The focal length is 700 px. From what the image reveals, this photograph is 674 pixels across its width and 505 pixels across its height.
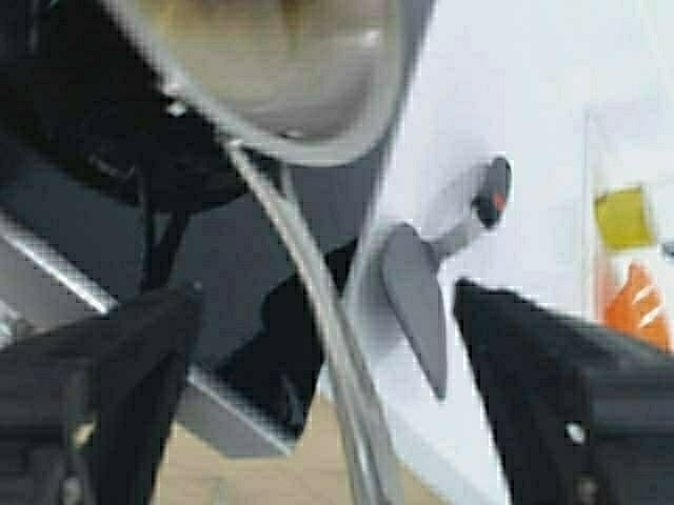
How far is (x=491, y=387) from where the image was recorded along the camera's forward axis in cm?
10.4

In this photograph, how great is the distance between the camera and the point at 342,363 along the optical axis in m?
0.238

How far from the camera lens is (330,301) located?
0.802ft
